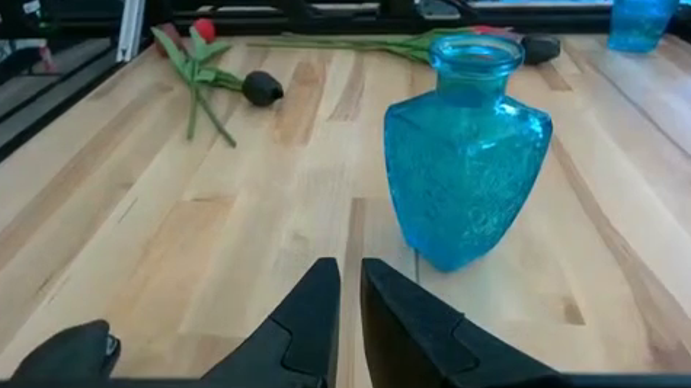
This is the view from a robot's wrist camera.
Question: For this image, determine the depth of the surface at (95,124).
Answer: 0.465 meters

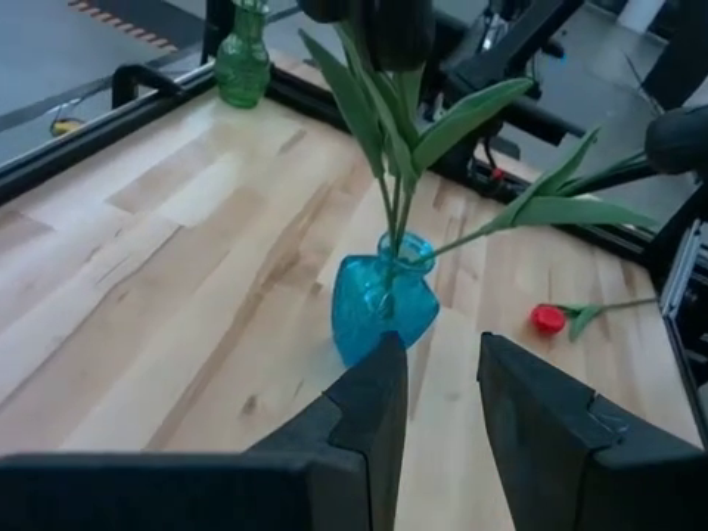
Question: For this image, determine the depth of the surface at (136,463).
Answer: 0.037 meters

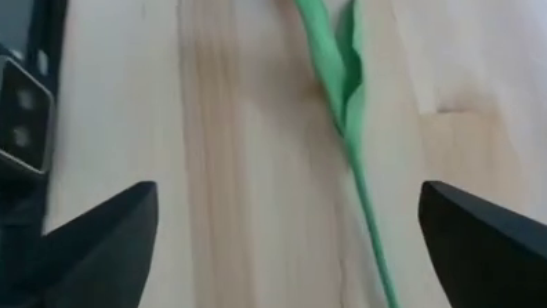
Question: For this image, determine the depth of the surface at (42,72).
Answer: 0.240 meters

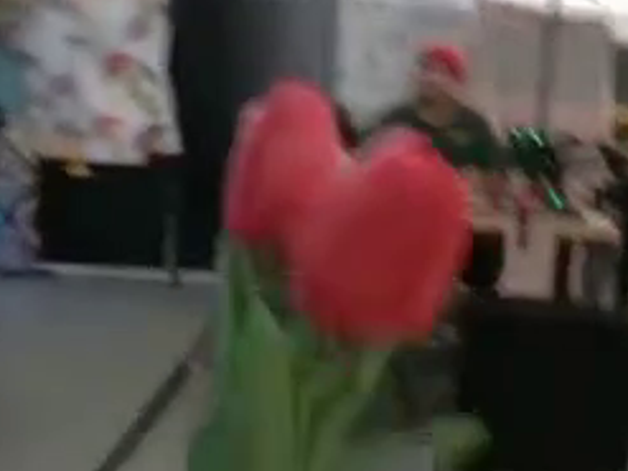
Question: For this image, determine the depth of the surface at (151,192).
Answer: 5.144 meters

